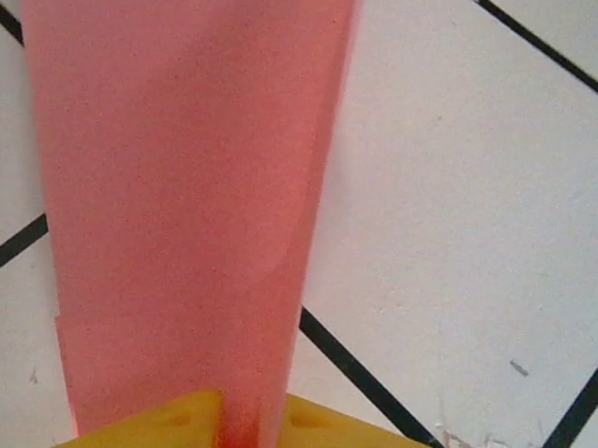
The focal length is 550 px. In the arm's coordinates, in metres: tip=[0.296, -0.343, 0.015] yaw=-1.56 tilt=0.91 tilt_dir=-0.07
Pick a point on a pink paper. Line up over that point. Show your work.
Pink paper: at (189, 33)
Where the gripper would land: (238, 419)
Gap right in the image ~ -0.011 m
Gap up in the image ~ 0.086 m
Image right, in the arm's axes = (cos(yaw), sin(yaw)) = (cos(-1.56), sin(-1.56)) = (0.011, -1.000)
Image up, in the arm's axes = (-sin(yaw), cos(yaw)) = (1.000, 0.011)
Move = gap right * image right + gap up * image up = -0.011 * (0.011, -1.000) + 0.086 * (1.000, 0.011) = (0.086, 0.012) m
Target = tip + move = (0.296, -0.343) + (0.086, 0.012) = (0.382, -0.331) m
Length of the move = sqrt(0.086**2 + 0.012**2) = 0.087 m
Already lined up (within 0.02 m)? 0.087 >= 0.02, so no
